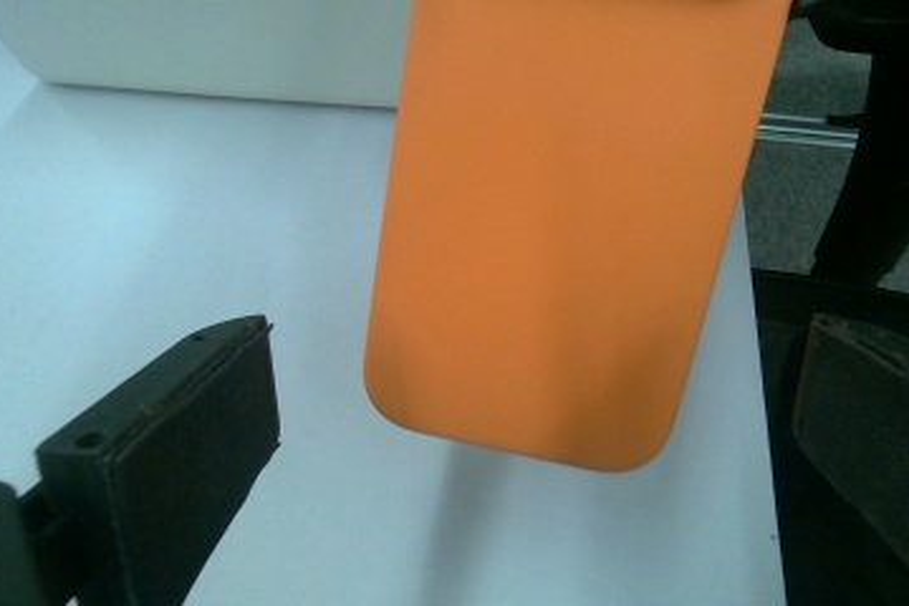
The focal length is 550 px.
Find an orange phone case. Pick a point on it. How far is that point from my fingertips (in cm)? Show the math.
Where the fingertips would meet: pixel (524, 339), depth ≈ 11.4 cm
Orange phone case: pixel (582, 102), depth ≈ 11.2 cm
Forward = object depth - fingertip depth = 11.2 - 11.4 = -0.2 cm
Right of the fingertips ≈ 1.2 cm
Down from the fingertips ≈ -4.9 cm
Total distance = sqrt(forward^2 + right^2 + down^2) = sqrt((-0.2)^2 + 1.2^2 + (-4.9)^2) = 5.0 cm
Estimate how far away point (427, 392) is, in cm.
13.0
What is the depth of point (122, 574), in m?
0.055
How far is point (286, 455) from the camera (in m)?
0.191
